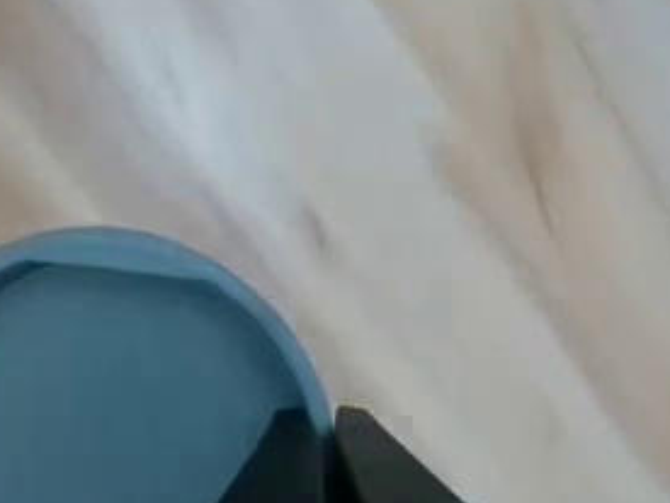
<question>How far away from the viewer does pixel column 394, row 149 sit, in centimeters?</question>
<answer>I'd say 30.6 centimeters.</answer>
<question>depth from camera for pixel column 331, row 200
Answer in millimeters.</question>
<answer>That's 295 millimeters.</answer>
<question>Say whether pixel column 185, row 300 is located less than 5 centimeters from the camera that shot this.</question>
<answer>no</answer>
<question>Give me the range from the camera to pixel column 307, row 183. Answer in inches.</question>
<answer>The camera is 11.5 inches from pixel column 307, row 183.</answer>
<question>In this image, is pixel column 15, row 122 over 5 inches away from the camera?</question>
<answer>yes</answer>
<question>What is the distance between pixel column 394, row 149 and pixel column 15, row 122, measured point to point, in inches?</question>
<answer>That's roughly 5.4 inches.</answer>
